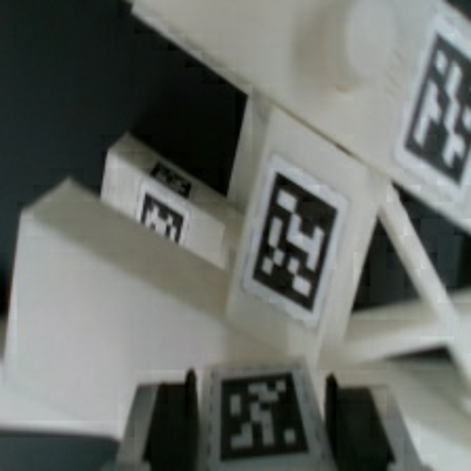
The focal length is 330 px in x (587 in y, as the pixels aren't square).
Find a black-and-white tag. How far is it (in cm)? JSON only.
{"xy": [299, 219], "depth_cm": 9.6}
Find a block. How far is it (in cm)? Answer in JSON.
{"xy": [104, 305], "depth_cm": 9.9}
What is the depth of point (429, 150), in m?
0.098
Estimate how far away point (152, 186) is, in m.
0.160
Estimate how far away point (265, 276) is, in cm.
9.8
